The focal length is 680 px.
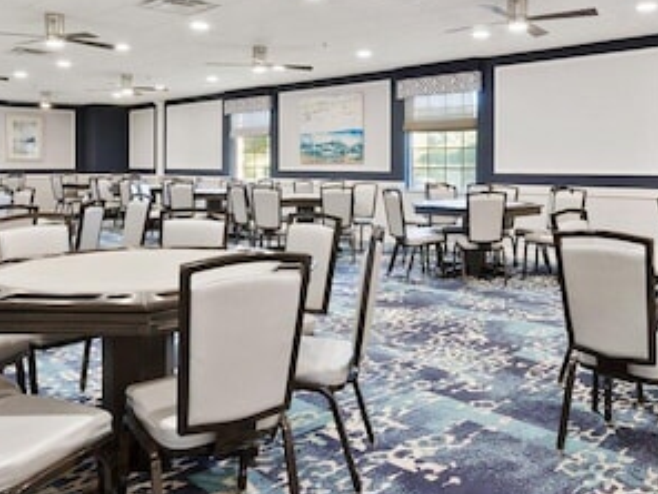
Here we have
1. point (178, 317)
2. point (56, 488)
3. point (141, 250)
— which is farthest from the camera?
point (141, 250)

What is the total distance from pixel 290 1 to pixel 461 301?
316 centimetres

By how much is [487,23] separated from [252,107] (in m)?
7.22

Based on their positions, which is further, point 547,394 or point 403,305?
point 403,305

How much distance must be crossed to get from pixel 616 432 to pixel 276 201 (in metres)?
5.71

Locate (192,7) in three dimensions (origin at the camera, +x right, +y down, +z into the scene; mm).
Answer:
(-1304, -2311, 6464)

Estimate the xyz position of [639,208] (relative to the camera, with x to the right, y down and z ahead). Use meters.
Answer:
(3.74, -0.47, 7.92)

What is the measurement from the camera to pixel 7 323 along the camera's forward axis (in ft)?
7.05

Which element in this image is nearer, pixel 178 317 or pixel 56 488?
pixel 178 317

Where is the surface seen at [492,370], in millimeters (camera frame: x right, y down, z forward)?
(979, 715, 4092)

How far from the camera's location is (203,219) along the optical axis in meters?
3.94

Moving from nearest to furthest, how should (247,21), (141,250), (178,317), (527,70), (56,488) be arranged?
(178,317), (56,488), (141,250), (247,21), (527,70)

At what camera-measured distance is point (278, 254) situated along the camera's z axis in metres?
2.09

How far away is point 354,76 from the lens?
448 inches

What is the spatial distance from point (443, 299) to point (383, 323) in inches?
42.3

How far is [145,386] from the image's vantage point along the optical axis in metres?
2.38

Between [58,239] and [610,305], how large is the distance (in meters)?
2.90

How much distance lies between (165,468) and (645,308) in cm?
197

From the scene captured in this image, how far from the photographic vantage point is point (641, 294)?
100 inches

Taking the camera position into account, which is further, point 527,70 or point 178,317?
point 527,70

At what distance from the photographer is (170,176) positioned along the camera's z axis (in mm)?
15740

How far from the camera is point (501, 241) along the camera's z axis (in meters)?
6.58

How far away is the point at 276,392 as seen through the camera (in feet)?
7.26
